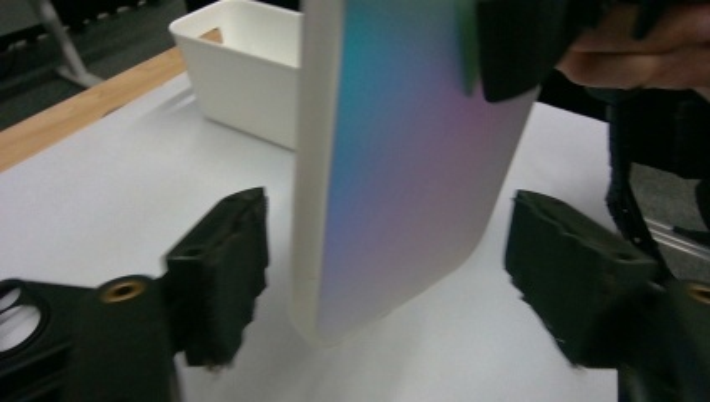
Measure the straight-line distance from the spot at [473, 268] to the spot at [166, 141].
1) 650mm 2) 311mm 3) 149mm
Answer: 2
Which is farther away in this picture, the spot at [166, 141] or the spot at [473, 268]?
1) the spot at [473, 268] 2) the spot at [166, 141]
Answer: 2
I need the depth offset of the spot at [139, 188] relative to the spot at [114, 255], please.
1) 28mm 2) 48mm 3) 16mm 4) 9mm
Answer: 2
